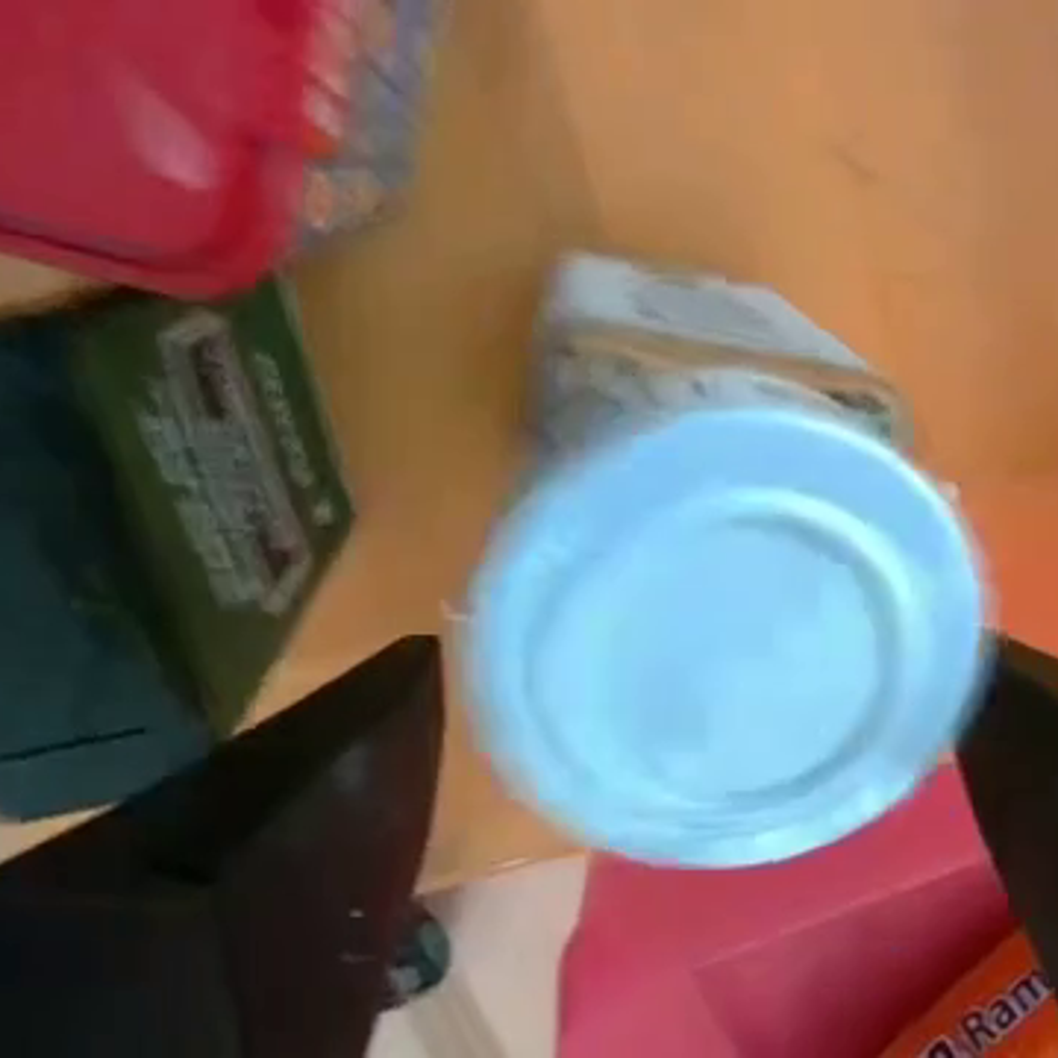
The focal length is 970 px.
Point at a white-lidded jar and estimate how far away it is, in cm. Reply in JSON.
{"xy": [727, 642], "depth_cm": 8.5}
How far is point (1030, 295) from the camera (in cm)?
18.3
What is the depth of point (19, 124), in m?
0.089
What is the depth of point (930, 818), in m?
0.224
